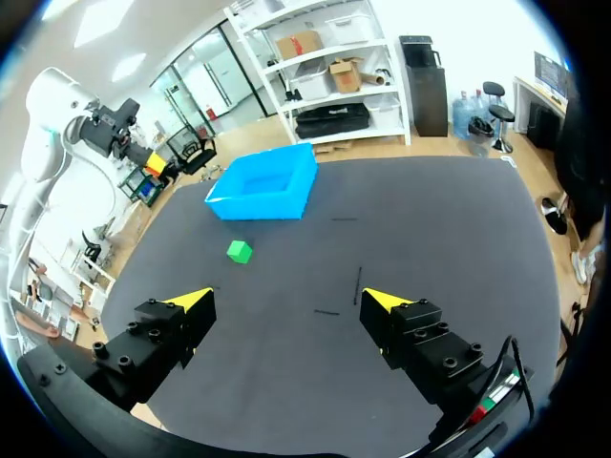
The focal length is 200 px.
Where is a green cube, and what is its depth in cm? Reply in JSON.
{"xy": [241, 251], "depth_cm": 35.4}
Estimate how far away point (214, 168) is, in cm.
250.4
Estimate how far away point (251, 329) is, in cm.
27.3
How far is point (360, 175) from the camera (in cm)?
40.5
